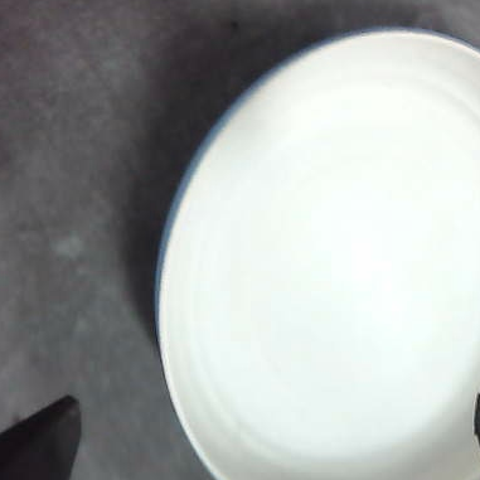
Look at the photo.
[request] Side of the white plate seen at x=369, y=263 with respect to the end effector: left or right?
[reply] Right
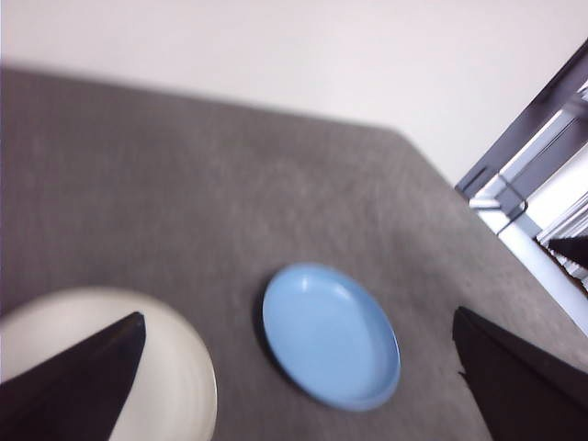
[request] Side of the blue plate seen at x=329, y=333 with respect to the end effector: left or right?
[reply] Right
